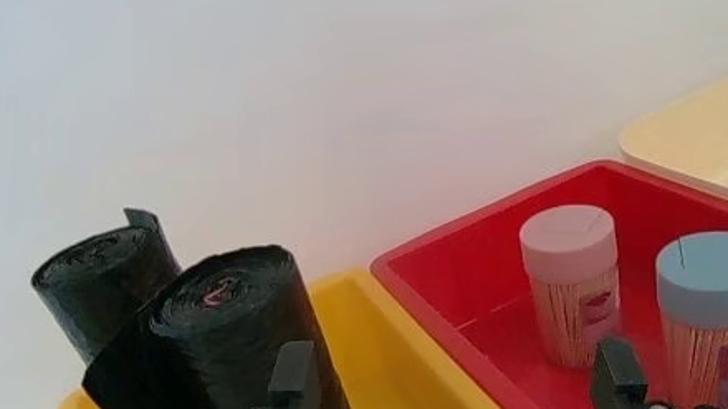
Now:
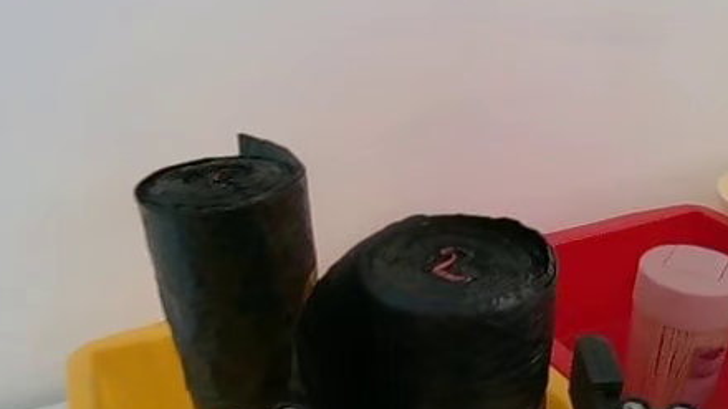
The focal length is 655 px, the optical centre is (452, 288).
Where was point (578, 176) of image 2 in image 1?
[486, 158]
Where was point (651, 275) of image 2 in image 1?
[526, 242]
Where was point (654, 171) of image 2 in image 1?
[563, 135]
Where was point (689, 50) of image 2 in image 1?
[561, 19]
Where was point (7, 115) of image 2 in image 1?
out of view
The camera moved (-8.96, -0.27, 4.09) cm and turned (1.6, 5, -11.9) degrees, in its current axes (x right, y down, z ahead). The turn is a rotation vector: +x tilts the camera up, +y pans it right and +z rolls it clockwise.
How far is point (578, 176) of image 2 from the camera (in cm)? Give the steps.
Match in image 1: (486, 158)
Lens distortion: small
Corrected for the turn = (486, 158) rotated by (-1.6, -5, 11.9) degrees = (453, 181)
Shift in x = 453 - 578 = -125 px
Pixels from centre = 453 - 452 = 1 px
Depth = (focal length · move right - pixels from centre · move ahead) / shift = (655 · (-8.96) - 1 · 4.09) / (-125) = (-5868.8 - 4.09) / (-125) = -5872.89 / (-125) = 47.0 cm
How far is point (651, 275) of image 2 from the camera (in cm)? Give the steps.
Match in image 1: (526, 242)
Lens distortion: small
Corrected for the turn = (526, 242) rotated by (-1.6, -5, 11.9) degrees = (475, 271)
Shift in x = 475 - 651 = -176 px
Pixels from centre = 475 - 452 = 23 px
Depth = (focal length · move right - pixels from centre · move ahead) / shift = (655 · (-8.96) - 23 · 4.09) / (-176) = (-5868.8 - 94.07) / (-176) = -5962.87 / (-176) = 33.9 cm
